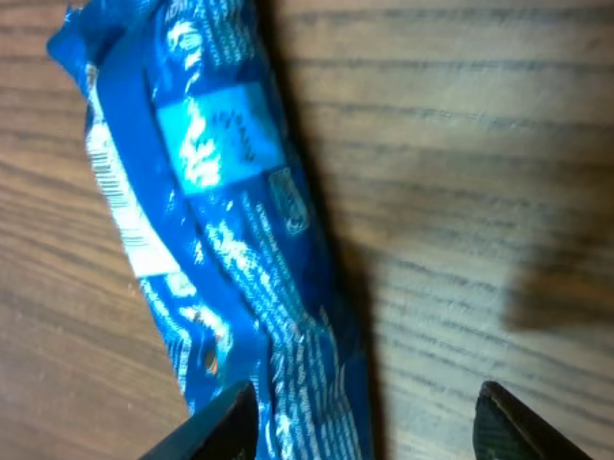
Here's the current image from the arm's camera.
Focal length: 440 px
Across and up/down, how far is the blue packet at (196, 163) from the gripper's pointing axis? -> You'd move 3.5 centimetres to the left and 4.8 centimetres up.
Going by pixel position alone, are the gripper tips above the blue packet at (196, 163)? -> No.
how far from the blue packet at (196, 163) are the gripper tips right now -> About 6.2 centimetres from the blue packet at (196, 163).
